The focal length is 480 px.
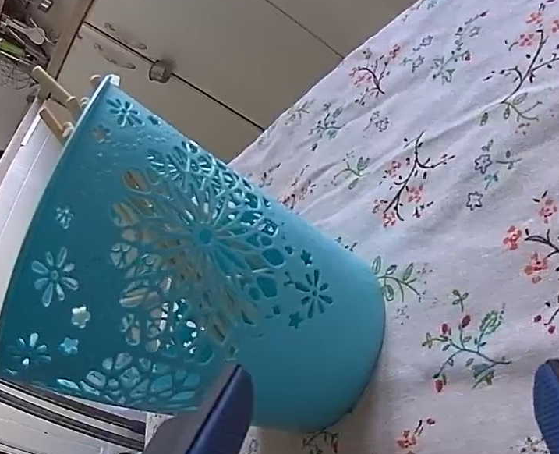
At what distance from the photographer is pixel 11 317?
13.5 centimetres

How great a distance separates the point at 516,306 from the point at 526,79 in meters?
0.11

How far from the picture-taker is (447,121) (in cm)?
23.7

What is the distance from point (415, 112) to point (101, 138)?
7.17 inches

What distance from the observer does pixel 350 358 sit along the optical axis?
0.20 metres

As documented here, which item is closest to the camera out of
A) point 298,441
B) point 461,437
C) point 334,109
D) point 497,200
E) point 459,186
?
point 461,437

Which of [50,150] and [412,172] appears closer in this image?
[412,172]

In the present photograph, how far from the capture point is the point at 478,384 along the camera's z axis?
159 millimetres

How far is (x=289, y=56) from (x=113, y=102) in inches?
44.52

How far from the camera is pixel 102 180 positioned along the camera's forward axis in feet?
0.48

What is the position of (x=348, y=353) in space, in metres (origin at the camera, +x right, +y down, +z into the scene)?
(0.029, 0.055, 0.202)

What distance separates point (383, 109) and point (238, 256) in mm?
167

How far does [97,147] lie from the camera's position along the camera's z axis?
5.86 inches

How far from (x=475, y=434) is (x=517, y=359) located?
3.2 cm

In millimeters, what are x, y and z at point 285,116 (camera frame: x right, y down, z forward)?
(3, -96, 412)

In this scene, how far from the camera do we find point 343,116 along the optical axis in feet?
1.09

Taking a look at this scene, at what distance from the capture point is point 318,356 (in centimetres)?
19.3

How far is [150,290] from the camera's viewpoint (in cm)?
15.5

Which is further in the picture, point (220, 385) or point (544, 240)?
point (544, 240)

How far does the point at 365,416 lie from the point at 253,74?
1.20 m

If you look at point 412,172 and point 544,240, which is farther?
point 412,172

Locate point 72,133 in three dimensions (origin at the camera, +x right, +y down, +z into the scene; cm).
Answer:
(-6.9, -3.0, 14.5)

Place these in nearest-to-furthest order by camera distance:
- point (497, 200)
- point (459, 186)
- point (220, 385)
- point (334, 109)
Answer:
point (220, 385) → point (497, 200) → point (459, 186) → point (334, 109)
